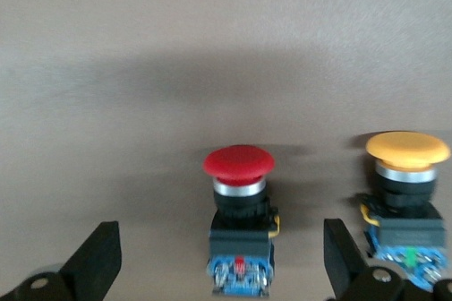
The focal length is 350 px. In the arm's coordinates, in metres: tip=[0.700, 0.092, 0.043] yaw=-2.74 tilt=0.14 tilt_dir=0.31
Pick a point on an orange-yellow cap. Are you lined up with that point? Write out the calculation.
Orange-yellow cap: at (407, 149)
Where the gripper would land: (229, 209)
Error right in the picture ≈ 0.089 m
Error up in the picture ≈ 0.034 m
Picture right, in the arm's axes = (cos(yaw), sin(yaw)) = (cos(-2.74), sin(-2.74)) = (-0.920, -0.391)
Picture up, in the arm's axes = (-sin(yaw), cos(yaw)) = (0.391, -0.920)
Move = error right × picture right + error up × picture up = 0.089 × (-0.920, -0.391) + 0.034 × (0.391, -0.920) = (-0.069, -0.066) m
Goal = tip + move = (0.700, 0.092) + (-0.069, -0.066) = (0.631, 0.026) m
Length of the move = √((-0.069)² + (-0.066)²) = 0.095 m
Lined up (within 0.02 m)? 0.095 ≥ 0.02, so no
